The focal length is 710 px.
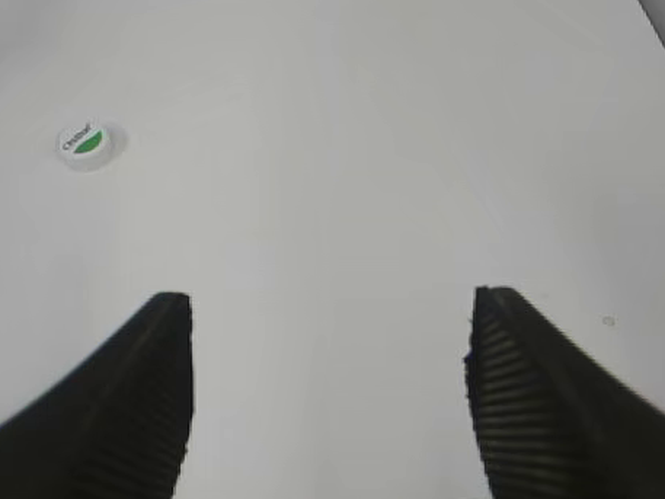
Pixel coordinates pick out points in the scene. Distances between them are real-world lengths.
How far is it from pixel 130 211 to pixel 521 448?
13.84 inches

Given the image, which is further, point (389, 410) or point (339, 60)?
point (339, 60)

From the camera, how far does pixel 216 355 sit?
1.220 ft

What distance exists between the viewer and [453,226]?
1.377ft

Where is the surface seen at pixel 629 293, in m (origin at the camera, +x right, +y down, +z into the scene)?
(0.164, 0.024, 0.398)

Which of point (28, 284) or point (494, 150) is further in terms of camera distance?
point (494, 150)

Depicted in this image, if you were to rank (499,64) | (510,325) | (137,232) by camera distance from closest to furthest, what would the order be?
(510,325) < (137,232) < (499,64)

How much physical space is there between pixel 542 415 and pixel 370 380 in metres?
0.28

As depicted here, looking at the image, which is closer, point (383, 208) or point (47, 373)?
point (47, 373)

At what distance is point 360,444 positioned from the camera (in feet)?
1.15

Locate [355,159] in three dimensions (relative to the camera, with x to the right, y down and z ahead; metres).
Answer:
(0.015, -0.057, 0.445)

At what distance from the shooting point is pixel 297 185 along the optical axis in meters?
0.43

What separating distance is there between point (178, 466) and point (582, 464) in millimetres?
63

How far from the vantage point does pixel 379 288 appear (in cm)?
39.6

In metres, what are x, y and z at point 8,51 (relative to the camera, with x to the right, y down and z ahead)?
(-0.219, -0.134, 0.480)

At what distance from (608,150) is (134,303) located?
30.5 centimetres

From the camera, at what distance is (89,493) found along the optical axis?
76mm

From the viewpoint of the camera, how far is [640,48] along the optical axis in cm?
51.0

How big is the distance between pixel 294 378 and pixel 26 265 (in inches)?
6.28

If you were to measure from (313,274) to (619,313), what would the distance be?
168 mm

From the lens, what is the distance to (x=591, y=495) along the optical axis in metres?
0.07

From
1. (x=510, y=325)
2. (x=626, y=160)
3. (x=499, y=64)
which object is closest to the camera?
(x=510, y=325)

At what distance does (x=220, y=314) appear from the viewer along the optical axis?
38.4 cm
